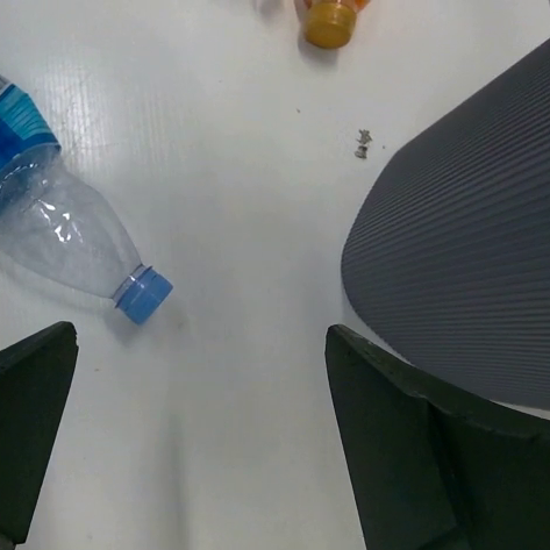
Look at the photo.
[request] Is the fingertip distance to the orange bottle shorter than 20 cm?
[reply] no
